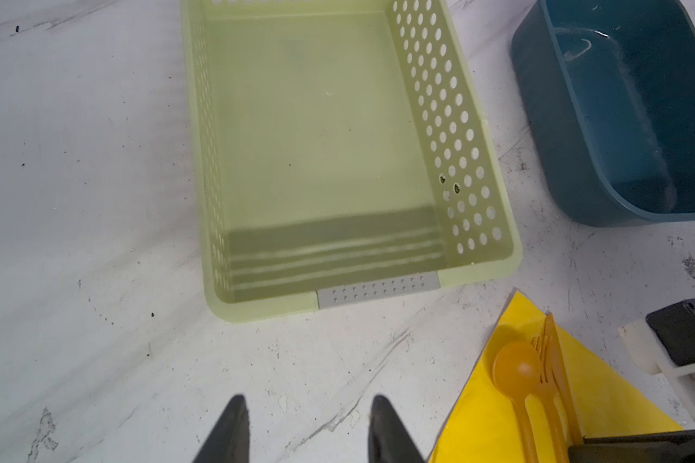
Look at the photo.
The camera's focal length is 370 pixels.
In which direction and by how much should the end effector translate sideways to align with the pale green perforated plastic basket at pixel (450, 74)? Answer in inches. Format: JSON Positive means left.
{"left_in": -4.6}
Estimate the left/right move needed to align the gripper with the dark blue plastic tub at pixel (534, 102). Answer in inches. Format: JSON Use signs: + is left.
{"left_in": -8.9}
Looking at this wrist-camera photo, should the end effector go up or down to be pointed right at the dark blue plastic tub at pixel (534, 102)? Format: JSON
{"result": "up"}
